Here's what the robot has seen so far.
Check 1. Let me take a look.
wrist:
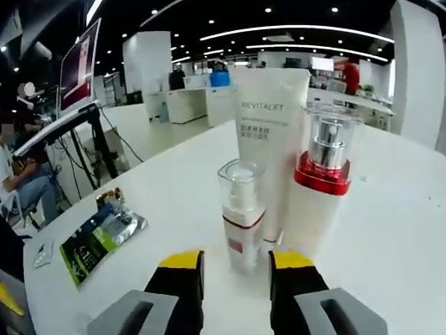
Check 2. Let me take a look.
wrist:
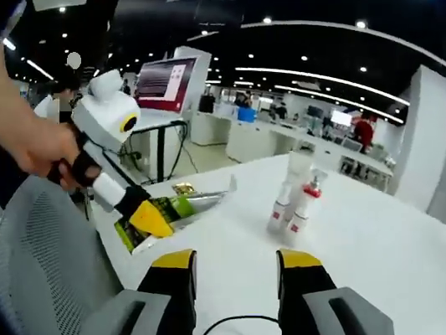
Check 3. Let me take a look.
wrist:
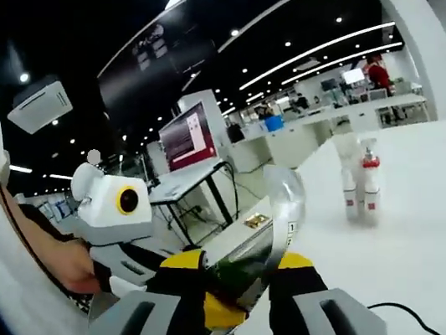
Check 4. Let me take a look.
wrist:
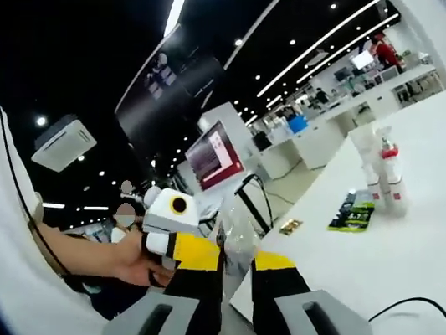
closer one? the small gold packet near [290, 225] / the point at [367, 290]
The point at [367, 290].
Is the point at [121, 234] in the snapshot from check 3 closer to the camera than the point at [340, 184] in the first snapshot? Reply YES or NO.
NO.
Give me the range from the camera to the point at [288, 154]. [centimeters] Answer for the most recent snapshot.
371.4 centimetres.
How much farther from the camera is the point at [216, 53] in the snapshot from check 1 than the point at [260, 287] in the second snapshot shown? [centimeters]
431.9 centimetres.
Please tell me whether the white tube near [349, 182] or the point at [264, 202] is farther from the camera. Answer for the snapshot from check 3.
The point at [264, 202].
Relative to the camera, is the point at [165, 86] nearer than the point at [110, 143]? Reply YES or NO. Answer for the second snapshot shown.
NO.
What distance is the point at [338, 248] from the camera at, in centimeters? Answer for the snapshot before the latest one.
25.4 centimetres.
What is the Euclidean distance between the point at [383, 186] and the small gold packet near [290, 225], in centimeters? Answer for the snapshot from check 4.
30.7 centimetres.
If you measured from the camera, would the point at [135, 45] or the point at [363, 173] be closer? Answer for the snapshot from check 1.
The point at [363, 173].
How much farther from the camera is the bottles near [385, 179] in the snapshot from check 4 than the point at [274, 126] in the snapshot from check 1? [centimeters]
11.8 centimetres.
